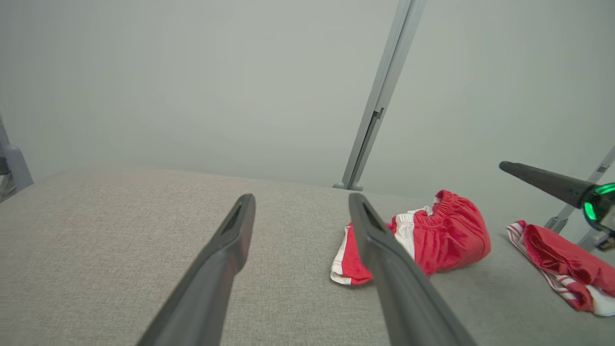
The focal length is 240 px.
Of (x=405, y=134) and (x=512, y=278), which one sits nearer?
(x=512, y=278)

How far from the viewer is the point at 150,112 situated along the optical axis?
61.8 centimetres

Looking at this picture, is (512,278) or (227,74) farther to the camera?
(227,74)

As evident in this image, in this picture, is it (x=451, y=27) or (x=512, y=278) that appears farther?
(x=451, y=27)

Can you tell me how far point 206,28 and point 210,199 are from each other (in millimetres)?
440

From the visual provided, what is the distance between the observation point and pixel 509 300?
293 mm

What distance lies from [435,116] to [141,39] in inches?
32.60

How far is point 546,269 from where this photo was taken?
13.94 inches

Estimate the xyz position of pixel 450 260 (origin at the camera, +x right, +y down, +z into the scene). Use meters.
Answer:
(0.187, 0.101, 0.301)

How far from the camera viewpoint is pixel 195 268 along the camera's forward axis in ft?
0.218

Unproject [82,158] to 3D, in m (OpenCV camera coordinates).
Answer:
(-0.649, -0.070, 0.653)

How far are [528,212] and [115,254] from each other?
54.17 inches

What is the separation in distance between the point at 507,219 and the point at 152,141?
929 mm

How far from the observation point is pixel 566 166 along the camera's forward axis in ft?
2.877

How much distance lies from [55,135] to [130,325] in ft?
2.416

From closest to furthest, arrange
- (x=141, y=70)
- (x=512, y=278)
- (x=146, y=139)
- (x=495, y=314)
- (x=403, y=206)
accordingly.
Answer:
(x=495, y=314) → (x=512, y=278) → (x=403, y=206) → (x=141, y=70) → (x=146, y=139)

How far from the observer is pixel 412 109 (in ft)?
2.352

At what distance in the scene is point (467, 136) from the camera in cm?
77.7

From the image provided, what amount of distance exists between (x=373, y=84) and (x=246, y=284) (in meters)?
0.619

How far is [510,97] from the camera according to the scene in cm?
72.2

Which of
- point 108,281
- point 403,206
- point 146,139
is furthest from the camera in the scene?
point 146,139

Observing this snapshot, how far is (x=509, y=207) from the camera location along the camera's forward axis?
0.956 meters

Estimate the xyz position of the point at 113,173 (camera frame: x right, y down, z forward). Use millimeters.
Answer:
(-330, -17, 390)
